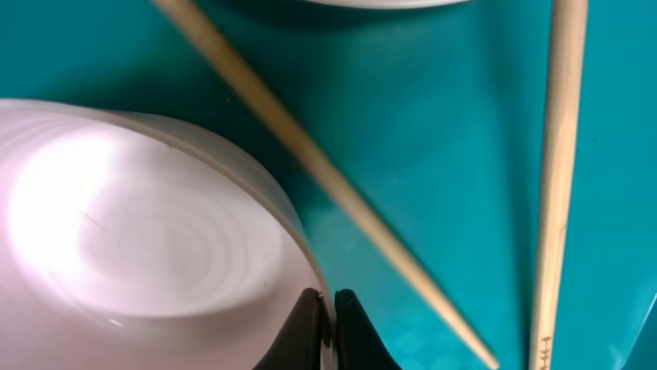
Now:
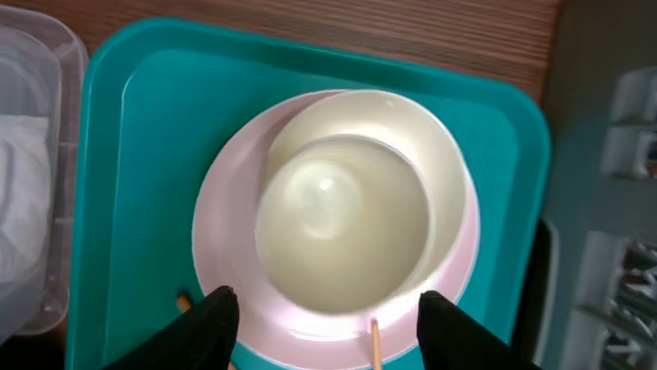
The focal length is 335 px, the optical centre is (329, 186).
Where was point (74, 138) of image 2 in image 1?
out of view
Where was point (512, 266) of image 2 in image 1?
out of view
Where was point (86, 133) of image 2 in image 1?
out of view
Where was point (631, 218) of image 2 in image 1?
out of view
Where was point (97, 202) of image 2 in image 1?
out of view
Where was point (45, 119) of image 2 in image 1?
out of view
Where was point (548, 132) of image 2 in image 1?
out of view
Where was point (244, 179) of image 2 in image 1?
out of view
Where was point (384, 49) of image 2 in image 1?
out of view
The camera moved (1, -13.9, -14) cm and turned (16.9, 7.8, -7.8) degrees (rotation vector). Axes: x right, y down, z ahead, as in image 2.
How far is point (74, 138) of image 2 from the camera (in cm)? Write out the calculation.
Same point in image 1: out of view, so can't triangulate
Estimated depth: about 19.9 cm
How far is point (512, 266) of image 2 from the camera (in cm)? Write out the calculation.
Same point in image 1: out of view, so can't triangulate
Estimated depth: about 24.9 cm
